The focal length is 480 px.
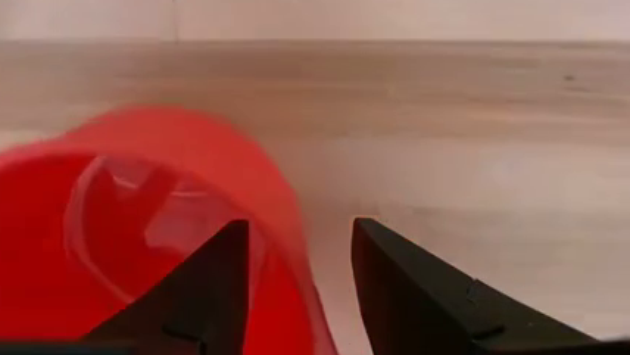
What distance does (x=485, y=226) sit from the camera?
149 mm

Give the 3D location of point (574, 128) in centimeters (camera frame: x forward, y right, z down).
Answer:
(13.8, 7.0, -1.3)

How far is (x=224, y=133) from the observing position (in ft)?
0.438

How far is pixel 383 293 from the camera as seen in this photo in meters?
0.083

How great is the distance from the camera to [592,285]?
0.517 feet

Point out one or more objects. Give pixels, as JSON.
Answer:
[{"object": "red cup", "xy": [102, 259]}]

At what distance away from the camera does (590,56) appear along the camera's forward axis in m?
0.130

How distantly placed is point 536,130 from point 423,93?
0.033 meters

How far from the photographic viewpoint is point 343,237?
150 millimetres

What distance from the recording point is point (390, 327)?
0.080 meters

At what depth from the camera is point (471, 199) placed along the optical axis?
0.146m

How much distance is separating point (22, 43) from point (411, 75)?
109mm

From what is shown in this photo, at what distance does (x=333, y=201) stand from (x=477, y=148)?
4.3 centimetres

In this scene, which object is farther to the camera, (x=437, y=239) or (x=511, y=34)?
(x=437, y=239)

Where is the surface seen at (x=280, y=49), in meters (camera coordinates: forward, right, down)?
(0.127, -0.010, -0.035)

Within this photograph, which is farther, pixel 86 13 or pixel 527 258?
pixel 527 258

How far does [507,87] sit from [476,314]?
0.280ft
